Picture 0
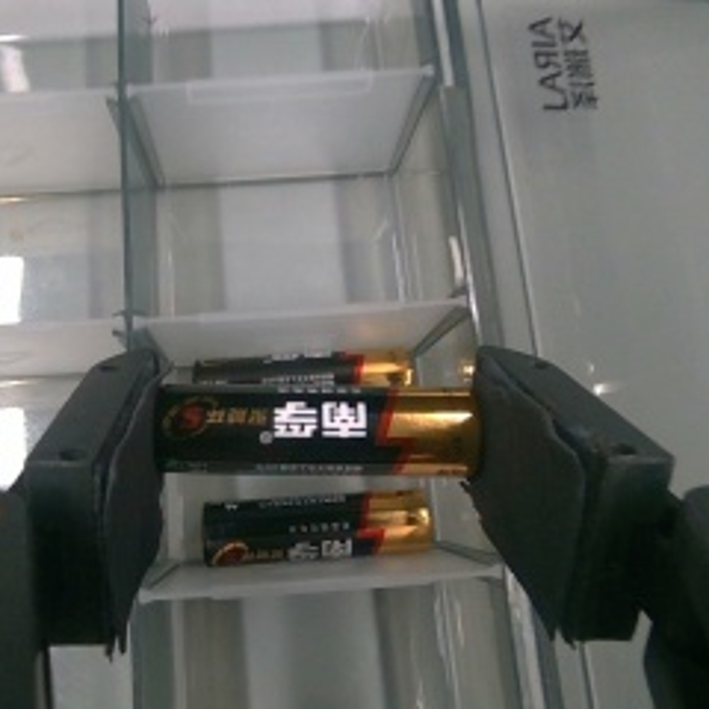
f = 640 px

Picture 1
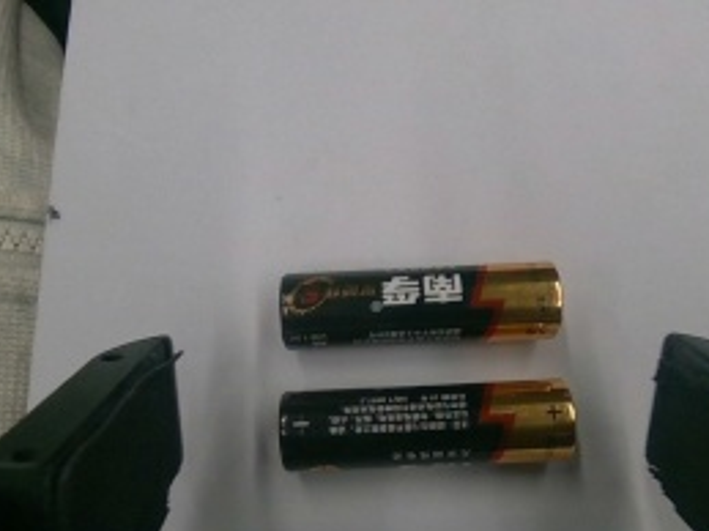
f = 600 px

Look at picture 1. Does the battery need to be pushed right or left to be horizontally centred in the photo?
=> Left
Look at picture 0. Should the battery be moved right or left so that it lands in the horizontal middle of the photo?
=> Right
